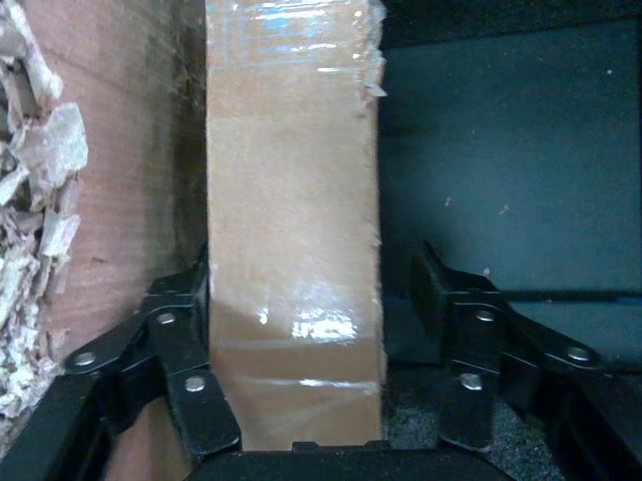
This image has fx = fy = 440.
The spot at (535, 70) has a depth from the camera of 28.8 cm.
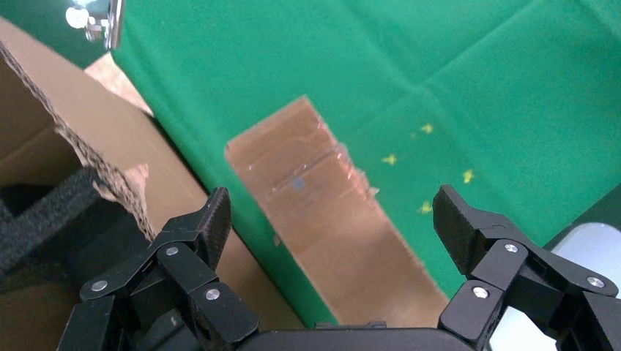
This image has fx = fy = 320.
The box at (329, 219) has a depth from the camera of 15.5 cm.
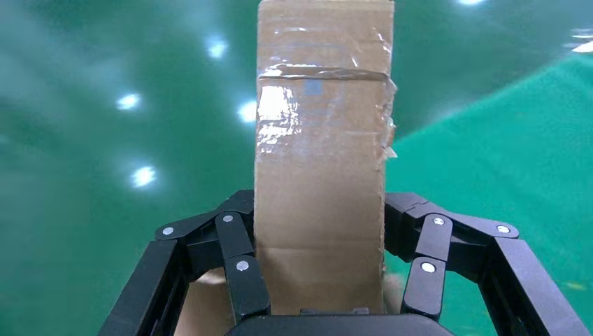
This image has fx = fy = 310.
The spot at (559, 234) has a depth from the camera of 50.1 cm.
